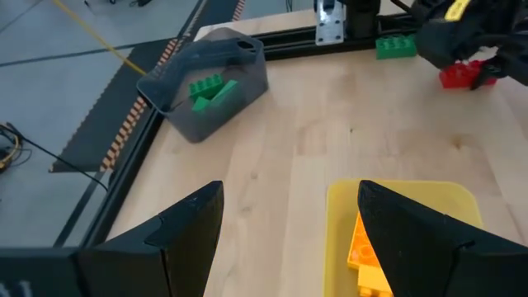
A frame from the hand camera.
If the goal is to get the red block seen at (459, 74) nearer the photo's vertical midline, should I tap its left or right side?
Right
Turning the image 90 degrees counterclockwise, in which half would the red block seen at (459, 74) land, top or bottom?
Top
